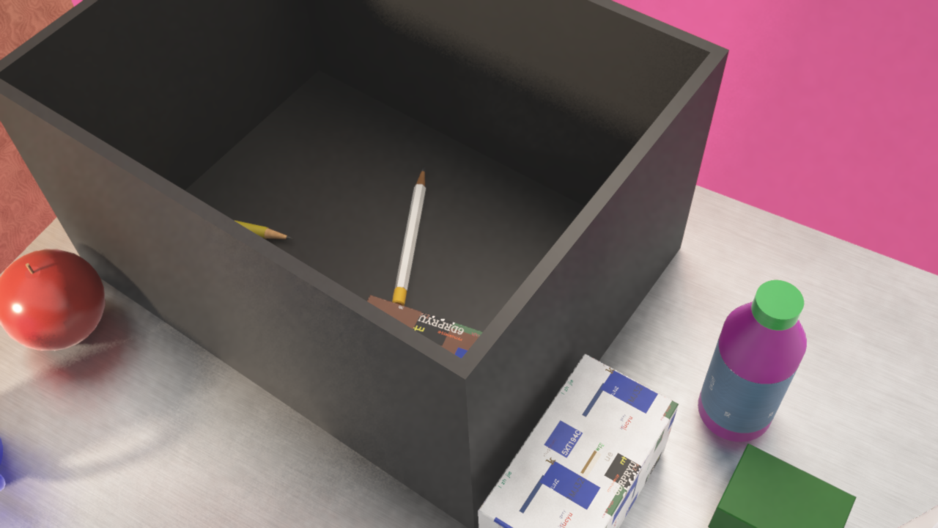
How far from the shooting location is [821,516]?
0.660 metres

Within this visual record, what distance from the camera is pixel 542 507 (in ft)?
2.060

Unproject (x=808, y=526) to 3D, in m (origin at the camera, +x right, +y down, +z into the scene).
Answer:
(0.224, 0.173, 0.656)

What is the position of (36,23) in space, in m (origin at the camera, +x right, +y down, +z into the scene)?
(-0.504, -0.281, 1.159)

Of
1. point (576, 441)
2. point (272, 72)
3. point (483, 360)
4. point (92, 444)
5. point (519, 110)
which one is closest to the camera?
point (483, 360)

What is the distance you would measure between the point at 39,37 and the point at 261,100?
0.255 meters

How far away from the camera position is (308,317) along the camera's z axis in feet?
1.951

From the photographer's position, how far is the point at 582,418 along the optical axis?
663mm

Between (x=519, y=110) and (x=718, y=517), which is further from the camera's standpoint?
(x=519, y=110)

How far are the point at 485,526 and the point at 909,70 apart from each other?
4.926 ft

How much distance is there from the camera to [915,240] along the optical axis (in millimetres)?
1586

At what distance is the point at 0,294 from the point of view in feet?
2.454

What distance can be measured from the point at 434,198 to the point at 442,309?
11.6cm

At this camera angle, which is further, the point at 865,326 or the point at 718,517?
the point at 865,326

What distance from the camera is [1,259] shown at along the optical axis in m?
1.255

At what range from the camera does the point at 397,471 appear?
70.6cm

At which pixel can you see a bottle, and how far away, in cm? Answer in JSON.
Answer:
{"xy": [754, 363], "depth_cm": 64.7}

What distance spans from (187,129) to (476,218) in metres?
0.258
